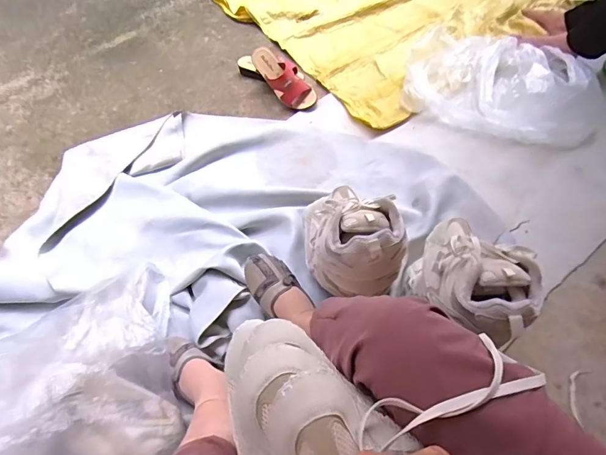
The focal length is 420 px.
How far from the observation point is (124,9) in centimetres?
166.6

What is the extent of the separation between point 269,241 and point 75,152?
61.0cm

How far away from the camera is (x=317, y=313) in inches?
21.00

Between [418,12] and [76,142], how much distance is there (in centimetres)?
124.9

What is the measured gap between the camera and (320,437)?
290 millimetres

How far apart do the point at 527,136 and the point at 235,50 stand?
95.7 cm

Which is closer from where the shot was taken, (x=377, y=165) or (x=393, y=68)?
(x=377, y=165)

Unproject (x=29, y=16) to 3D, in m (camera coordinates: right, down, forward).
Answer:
(-1.105, -0.852, 1.675)

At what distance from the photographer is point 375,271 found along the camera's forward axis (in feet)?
2.072

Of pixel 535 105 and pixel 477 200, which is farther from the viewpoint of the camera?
pixel 535 105

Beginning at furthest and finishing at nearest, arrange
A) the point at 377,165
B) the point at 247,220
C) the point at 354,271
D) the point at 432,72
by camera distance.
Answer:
the point at 432,72 > the point at 377,165 > the point at 247,220 > the point at 354,271

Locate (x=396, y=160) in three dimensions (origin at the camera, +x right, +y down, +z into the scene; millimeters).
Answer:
(235, -168, 1047)

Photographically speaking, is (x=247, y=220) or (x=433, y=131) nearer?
(x=247, y=220)

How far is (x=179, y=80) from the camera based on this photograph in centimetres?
134.6

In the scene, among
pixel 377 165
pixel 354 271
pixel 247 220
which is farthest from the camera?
pixel 377 165

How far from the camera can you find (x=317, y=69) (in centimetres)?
131.6

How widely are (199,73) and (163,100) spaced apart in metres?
0.163

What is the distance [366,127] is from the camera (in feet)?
3.709

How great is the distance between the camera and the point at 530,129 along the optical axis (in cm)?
108.6

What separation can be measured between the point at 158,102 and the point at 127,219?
51.8 cm

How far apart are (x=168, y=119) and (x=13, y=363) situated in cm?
73.9

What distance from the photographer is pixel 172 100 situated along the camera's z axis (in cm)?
127.8

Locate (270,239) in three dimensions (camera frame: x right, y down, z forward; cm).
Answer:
(-7.0, 2.6, 90.0)
